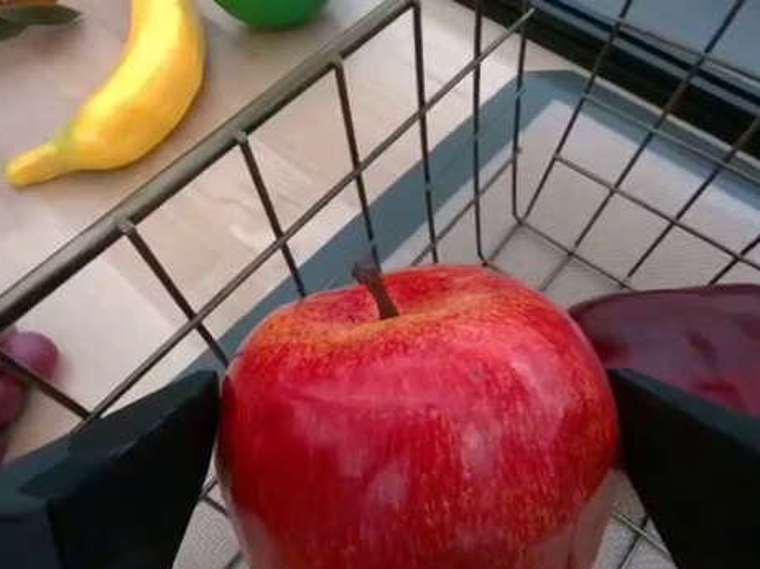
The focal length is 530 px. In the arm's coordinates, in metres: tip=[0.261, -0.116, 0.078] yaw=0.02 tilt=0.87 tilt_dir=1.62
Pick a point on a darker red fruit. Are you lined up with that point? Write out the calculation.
Darker red fruit: pixel (737, 357)
Where the gripper would land if lowered straight down: (410, 388)
Gap right in the image ≈ 0.092 m
Gap up in the image ≈ 0.019 m
Image right, in the arm's axes = (cos(yaw), sin(yaw)) = (cos(0.02), sin(0.02)) = (1.000, 0.020)
Image up, in the arm's axes = (-sin(yaw), cos(yaw)) = (-0.020, 1.000)
Move = gap right × image right + gap up × image up = 0.092 × (1.000, 0.020) + 0.019 × (-0.020, 1.000) = (0.092, 0.021) m
Target = tip + move = (0.261, -0.116) + (0.092, 0.021) = (0.353, -0.095) m
Distance to move = √(0.092² + 0.021²) = 0.094 m
Lined up (within 0.02 m)? 0.094 ≥ 0.02, so no
